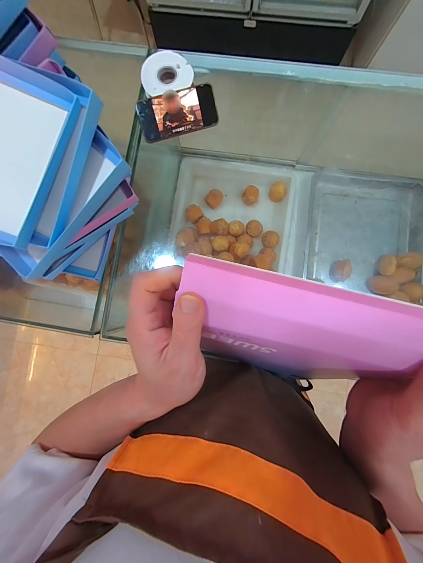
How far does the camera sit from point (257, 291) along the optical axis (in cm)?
16.8

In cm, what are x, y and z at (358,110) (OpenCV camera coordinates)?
(68.0, -79.4, 104.1)

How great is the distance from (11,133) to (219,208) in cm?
56.7

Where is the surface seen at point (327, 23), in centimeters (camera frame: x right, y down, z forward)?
(63.1, -140.1, 121.9)

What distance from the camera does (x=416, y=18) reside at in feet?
3.747

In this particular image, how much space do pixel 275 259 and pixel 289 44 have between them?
147.0cm

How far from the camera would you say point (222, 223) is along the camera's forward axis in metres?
0.745

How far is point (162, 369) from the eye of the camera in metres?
0.177

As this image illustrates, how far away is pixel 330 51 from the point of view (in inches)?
51.19

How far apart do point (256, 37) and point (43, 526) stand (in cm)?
203.2

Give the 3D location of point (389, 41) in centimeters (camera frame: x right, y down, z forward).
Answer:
(98.8, -133.5, 124.6)

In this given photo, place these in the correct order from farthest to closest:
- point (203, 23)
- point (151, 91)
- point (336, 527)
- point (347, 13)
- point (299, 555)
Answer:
point (203, 23) → point (347, 13) → point (151, 91) → point (336, 527) → point (299, 555)

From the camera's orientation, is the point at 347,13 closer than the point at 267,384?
No

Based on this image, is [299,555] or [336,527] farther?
[336,527]

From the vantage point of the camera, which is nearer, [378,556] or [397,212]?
[378,556]

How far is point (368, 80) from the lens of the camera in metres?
0.489

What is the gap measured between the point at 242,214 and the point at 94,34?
2.273 meters

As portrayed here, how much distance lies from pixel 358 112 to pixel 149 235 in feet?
3.699

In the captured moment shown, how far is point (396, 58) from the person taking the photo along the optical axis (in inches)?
50.66

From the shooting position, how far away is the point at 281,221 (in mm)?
809

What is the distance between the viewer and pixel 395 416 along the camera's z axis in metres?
0.181

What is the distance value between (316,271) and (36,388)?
1.786 meters

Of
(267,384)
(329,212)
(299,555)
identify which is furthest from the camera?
(329,212)
